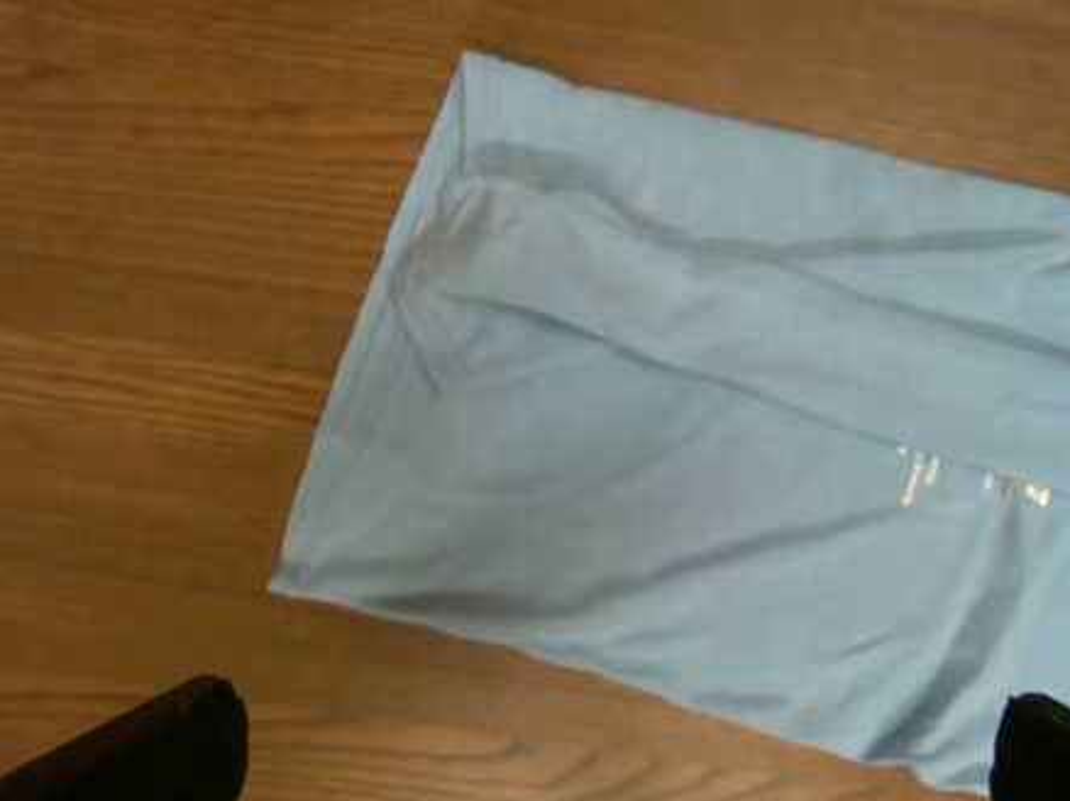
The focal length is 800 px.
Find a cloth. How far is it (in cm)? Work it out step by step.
Position in the image: (826, 435)
Opposite edges: (832, 751), (969, 176)
Size in the image = sqrt((969 - 832)^2 + (751 - 176)^2) = 591 px
Physical size: about 28.6 cm
Depth = focal length * physical size / size in the image = 800 * 28.6 / 591 = 38.7 cm
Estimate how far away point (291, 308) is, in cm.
36.9
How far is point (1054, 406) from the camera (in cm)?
38.1
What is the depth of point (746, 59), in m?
0.366
